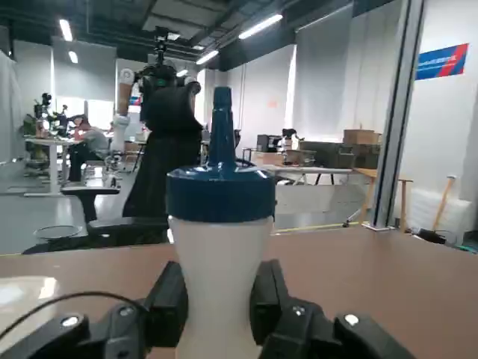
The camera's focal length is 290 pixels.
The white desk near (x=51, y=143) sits 146.0 inches from the camera.
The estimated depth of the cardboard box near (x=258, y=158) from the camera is 98.5 inches.
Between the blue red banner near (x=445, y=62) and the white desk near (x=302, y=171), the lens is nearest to the white desk.
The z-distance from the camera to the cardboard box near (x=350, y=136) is 116.8 inches.
